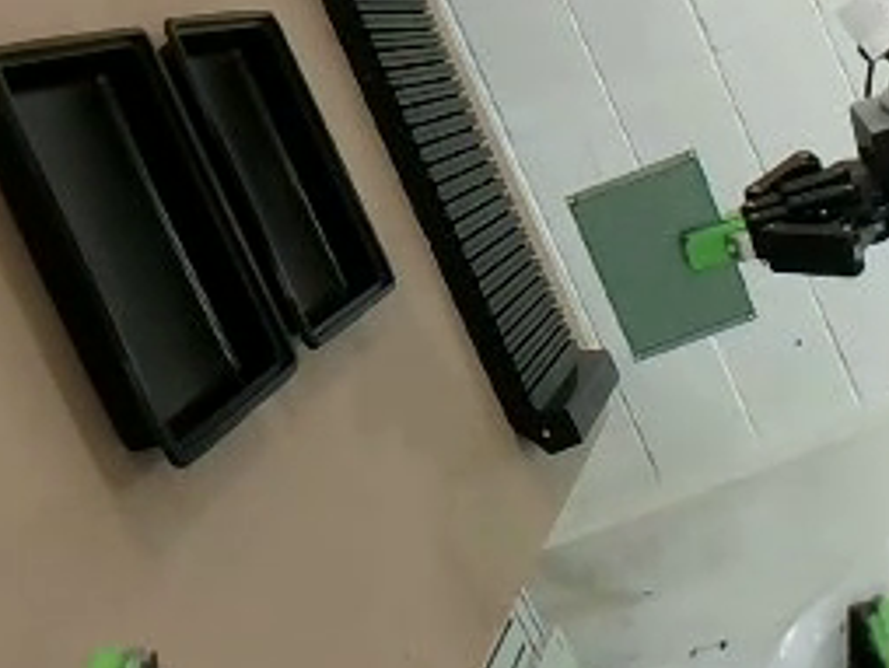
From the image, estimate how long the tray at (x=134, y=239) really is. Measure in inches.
It's about 7.4 inches long.
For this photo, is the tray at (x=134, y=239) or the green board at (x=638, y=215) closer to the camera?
the tray
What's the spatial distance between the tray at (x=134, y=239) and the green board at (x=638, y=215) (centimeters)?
My estimate is 28.5 centimeters.
